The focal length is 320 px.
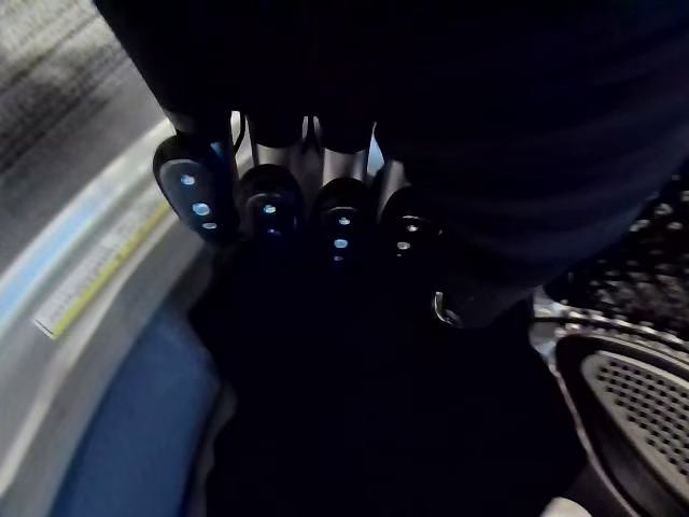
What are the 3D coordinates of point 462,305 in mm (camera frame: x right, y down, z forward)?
(30, 10, 88)

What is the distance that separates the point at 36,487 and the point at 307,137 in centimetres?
15.4

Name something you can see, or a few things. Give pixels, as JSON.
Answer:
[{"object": "dark cloth", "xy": [377, 410]}, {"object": "perforated drum wall", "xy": [635, 270]}]

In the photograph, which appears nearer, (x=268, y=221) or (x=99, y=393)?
(x=268, y=221)

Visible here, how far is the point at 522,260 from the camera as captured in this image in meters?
0.074

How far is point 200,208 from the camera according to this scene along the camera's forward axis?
3.73 inches

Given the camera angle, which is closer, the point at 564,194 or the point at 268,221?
the point at 564,194

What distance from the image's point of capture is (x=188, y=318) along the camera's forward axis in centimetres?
13.7

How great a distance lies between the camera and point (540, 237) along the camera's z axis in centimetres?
6.6

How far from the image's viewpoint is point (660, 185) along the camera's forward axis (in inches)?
2.65

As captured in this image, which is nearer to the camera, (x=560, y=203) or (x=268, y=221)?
(x=560, y=203)

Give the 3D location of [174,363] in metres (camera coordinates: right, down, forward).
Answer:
(-0.072, 0.038, 0.132)

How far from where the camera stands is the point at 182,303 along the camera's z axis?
0.140 meters

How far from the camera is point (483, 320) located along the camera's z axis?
0.296ft

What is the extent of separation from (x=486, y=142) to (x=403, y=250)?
0.030 meters

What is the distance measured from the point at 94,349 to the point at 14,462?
0.048 meters

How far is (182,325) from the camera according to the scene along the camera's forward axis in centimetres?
13.7

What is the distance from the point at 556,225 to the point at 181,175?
9.0 centimetres
